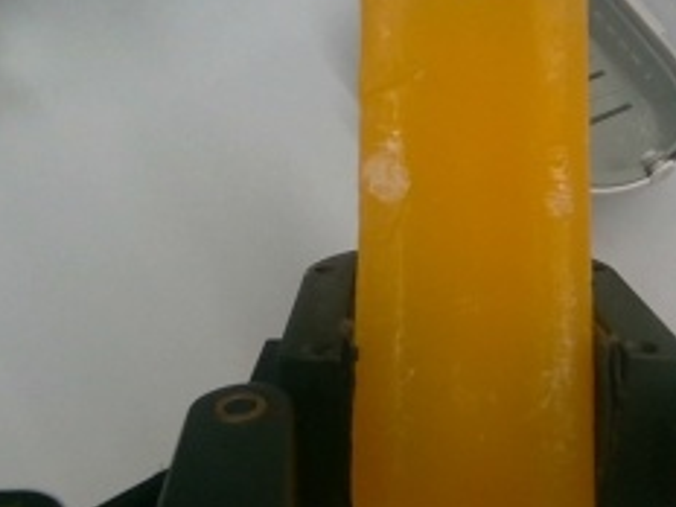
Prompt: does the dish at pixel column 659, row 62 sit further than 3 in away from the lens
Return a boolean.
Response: True

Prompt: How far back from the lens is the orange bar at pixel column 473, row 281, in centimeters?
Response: 8.0 cm.

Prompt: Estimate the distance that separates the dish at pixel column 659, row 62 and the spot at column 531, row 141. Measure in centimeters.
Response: 15.8 cm.

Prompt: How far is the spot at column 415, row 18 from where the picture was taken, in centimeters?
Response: 8.6 cm.

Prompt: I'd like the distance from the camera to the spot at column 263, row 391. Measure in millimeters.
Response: 75 mm.

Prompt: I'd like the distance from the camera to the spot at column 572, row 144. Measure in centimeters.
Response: 8.2 cm.

